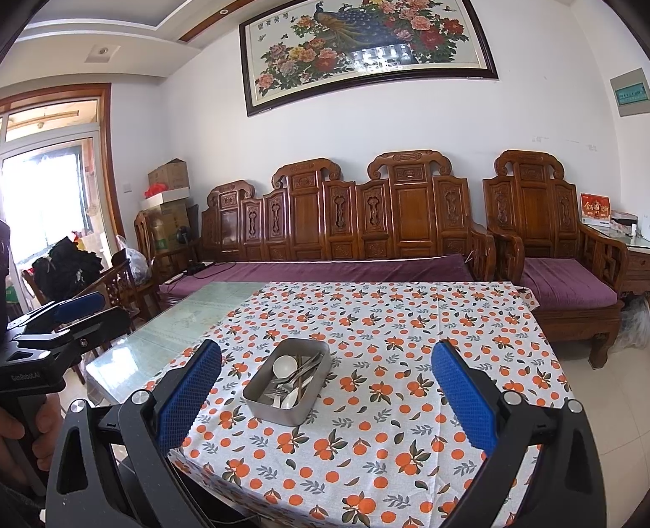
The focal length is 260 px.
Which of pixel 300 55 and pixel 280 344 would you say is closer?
pixel 280 344

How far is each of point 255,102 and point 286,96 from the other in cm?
27.8

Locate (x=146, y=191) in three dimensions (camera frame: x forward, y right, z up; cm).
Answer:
(204.8, -177.0, 73.2)

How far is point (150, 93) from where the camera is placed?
1.859 m

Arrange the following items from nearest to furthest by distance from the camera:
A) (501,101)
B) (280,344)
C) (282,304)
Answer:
(280,344), (282,304), (501,101)

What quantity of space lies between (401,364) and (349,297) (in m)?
0.385

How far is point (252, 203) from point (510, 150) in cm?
185.6

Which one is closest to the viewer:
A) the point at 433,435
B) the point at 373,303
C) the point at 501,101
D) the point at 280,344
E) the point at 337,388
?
the point at 433,435

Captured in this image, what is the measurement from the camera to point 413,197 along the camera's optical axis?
1468 millimetres

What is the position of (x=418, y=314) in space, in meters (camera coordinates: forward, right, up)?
(0.709, 0.272, -0.145)

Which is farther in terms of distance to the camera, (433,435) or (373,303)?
(373,303)

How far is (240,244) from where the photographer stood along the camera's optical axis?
6.566 ft

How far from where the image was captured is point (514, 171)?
3.872 feet

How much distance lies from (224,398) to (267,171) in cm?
170.7

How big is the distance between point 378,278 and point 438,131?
1.002 m

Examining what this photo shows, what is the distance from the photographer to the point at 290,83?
1.533 metres

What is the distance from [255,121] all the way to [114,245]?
1730mm

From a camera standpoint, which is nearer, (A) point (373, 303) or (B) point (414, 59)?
(A) point (373, 303)

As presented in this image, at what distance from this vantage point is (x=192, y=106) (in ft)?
6.222

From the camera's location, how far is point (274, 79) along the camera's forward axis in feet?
5.105

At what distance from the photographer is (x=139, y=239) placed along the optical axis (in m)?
1.932

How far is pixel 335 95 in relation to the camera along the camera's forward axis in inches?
58.47

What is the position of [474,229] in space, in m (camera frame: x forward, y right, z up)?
(1.107, 0.728, 0.172)
